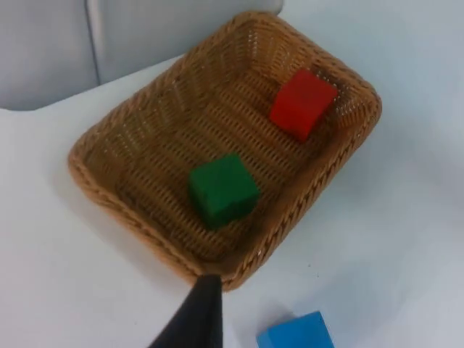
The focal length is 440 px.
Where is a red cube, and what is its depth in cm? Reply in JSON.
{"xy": [301, 101], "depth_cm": 46.2}
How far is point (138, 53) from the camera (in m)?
0.542
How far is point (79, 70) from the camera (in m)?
0.507
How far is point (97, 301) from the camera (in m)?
0.403
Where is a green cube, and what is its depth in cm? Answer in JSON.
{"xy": [222, 188], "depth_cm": 40.3}
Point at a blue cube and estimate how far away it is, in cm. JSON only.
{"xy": [307, 331], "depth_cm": 37.1}
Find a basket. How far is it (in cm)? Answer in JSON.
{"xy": [204, 112], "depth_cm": 49.9}
